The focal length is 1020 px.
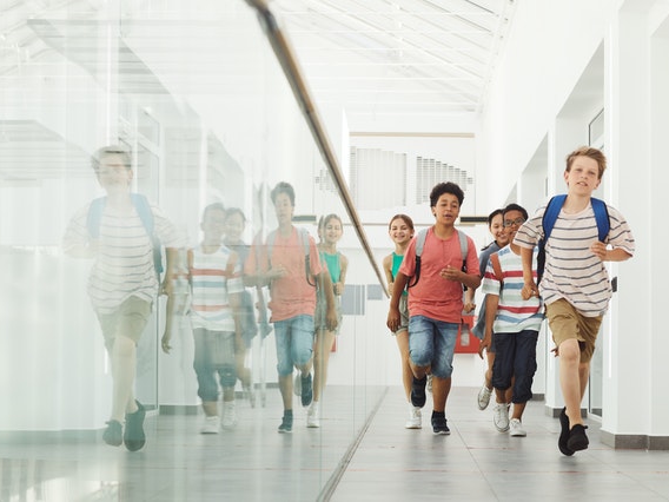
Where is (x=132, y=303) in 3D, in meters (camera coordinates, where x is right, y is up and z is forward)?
(-0.23, -0.06, 1.16)

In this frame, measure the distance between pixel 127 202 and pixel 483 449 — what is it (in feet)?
15.2

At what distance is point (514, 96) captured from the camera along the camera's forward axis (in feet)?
47.9

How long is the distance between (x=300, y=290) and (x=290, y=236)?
341 millimetres

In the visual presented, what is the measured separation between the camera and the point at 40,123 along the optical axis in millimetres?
924

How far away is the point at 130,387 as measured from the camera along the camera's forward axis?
1.15 metres

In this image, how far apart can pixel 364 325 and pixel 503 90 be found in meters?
10.0

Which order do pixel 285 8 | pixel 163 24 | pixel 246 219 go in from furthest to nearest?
pixel 285 8 > pixel 246 219 > pixel 163 24

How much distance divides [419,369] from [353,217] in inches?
65.9

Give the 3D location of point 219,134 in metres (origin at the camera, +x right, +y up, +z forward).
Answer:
(-0.18, 0.19, 1.63)

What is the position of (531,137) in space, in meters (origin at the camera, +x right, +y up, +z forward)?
(2.26, 1.30, 11.61)

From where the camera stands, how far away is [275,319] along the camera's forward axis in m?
2.45

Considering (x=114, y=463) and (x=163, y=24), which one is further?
(x=163, y=24)

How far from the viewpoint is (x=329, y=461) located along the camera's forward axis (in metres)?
3.77

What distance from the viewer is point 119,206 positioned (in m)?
1.13

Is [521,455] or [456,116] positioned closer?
[521,455]

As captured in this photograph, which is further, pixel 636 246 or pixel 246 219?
pixel 636 246

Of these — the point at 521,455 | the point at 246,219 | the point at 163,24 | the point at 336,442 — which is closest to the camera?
the point at 163,24

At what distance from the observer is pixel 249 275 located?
201 centimetres

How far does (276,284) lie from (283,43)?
56cm

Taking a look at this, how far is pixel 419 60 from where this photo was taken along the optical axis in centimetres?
2079

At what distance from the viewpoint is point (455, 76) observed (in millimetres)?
21032

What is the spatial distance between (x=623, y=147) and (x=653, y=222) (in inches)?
19.3
